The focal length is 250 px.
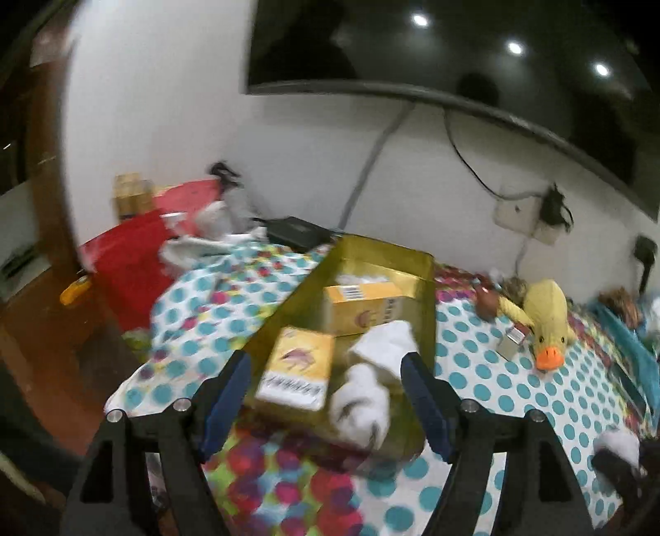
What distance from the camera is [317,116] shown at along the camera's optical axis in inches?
16.82

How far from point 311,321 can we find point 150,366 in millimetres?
200

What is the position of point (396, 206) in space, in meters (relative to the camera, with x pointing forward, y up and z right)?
(0.475, 0.155, 0.141)

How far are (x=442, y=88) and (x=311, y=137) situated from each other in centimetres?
28.1

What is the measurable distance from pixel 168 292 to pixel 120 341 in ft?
0.56

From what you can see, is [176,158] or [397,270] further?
[176,158]

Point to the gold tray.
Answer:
(425, 297)

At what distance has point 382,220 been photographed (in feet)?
1.64

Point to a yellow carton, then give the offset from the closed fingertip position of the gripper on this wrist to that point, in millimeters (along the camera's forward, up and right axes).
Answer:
[299, 366], offset (77, -35, -22)

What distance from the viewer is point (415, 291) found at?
1.273 ft

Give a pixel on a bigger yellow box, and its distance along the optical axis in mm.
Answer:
[362, 309], 272 mm

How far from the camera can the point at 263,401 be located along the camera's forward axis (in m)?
0.18

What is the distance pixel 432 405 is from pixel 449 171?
0.46 metres

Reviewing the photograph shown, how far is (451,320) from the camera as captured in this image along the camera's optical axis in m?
0.34

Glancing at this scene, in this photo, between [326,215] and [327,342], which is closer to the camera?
[327,342]

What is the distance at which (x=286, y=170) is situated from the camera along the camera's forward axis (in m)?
0.51

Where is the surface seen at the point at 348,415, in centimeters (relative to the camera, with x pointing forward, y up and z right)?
(16.0, -9.1, 1.6)

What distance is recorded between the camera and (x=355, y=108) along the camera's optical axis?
39.9 cm

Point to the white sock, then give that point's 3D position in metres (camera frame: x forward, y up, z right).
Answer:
[366,387], at (0.177, -0.077, 0.031)

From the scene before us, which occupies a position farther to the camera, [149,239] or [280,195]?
[280,195]

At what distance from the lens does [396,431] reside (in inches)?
7.42
